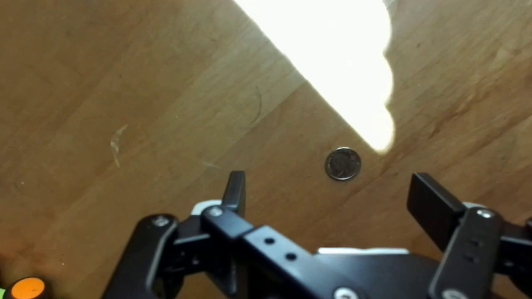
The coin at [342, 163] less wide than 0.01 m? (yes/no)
no
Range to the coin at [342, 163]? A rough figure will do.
0.21 m
